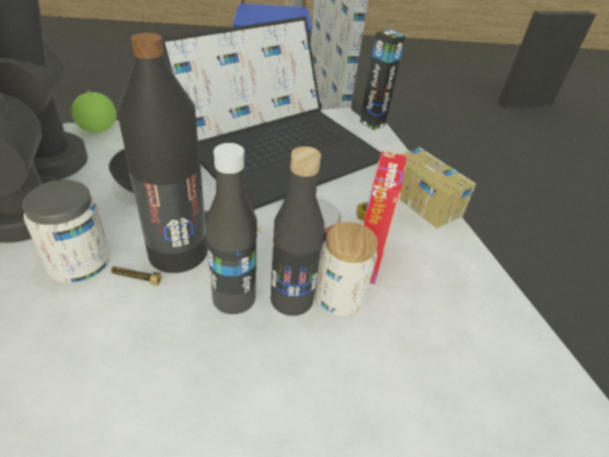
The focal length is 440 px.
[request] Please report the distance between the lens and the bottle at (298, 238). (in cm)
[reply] about 49.2 cm
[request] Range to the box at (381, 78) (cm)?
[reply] about 90.9 cm
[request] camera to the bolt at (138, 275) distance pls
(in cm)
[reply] about 59.6 cm
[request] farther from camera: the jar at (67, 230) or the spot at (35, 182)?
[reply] the spot at (35, 182)
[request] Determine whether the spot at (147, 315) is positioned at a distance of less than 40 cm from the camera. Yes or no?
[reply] no
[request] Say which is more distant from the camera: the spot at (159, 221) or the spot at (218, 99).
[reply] the spot at (218, 99)
